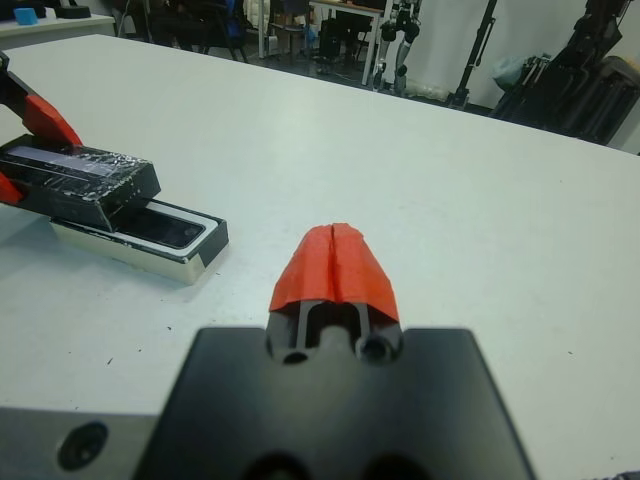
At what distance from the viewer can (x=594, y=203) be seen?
35.1 cm

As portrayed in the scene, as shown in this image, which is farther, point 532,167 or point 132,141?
point 532,167

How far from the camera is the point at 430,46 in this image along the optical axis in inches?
108.23

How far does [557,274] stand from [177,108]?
487mm

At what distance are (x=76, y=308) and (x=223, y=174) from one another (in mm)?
176

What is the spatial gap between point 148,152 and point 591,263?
1.460 ft

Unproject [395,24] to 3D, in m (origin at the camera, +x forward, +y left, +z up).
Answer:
(2.186, -0.485, 1.732)

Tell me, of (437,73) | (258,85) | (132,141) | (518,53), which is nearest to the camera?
(132,141)

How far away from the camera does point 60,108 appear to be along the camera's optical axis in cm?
37.5

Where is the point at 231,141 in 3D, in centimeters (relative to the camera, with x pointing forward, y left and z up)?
(35.6, 11.7, 14.0)

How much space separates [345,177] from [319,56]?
3571mm

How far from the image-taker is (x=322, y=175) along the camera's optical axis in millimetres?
319

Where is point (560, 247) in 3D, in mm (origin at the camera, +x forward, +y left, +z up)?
(276, -214, 11)

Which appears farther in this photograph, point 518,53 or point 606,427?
point 518,53

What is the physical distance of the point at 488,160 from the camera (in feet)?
1.32

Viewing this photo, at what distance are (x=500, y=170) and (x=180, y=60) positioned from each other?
0.63 meters

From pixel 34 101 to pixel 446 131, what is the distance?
47.4 cm

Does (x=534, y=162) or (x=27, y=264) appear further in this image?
(x=534, y=162)

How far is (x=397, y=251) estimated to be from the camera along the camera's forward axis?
0.24m

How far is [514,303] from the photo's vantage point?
0.22 metres

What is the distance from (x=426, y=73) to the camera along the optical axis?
9.475ft

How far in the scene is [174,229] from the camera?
19.9 cm

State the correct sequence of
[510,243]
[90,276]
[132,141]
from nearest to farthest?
1. [90,276]
2. [510,243]
3. [132,141]
